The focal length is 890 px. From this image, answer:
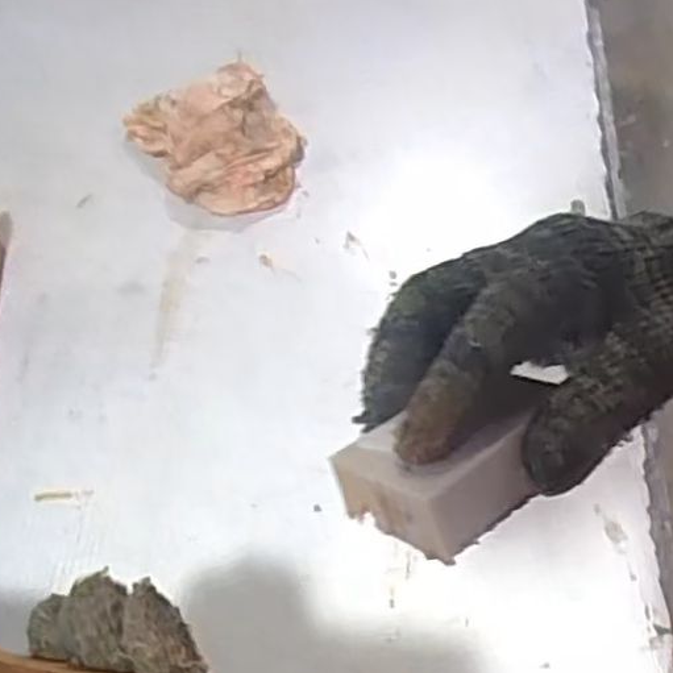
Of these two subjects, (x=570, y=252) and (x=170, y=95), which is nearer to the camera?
(x=570, y=252)

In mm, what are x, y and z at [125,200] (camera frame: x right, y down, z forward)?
(-158, -101, 676)

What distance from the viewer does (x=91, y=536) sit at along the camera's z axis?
506mm

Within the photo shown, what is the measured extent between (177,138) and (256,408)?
230 millimetres

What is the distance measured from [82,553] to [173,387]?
0.118 metres

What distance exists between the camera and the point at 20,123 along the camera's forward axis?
0.778m

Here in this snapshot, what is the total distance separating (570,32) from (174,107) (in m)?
0.632

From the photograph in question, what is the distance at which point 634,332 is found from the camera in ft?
0.886

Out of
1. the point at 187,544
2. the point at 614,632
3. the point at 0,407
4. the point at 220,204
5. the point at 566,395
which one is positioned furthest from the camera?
the point at 220,204

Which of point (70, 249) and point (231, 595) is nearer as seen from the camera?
point (231, 595)

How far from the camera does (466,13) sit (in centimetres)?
108.4

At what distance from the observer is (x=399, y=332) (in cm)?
30.4

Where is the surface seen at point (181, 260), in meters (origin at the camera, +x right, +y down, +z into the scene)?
(-0.110, -0.054, 0.636)

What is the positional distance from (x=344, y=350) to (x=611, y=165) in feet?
0.876

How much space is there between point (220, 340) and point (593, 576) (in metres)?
0.274

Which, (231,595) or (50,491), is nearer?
(231,595)

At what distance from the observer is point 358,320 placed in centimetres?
57.9

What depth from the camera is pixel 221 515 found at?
508mm

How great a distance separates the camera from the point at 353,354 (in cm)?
56.1

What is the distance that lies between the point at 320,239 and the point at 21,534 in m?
0.273

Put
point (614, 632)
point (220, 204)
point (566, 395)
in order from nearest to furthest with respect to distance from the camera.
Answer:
1. point (566, 395)
2. point (614, 632)
3. point (220, 204)

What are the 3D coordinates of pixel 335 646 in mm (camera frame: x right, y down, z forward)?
(-1, 157, 447)

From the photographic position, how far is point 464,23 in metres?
1.094
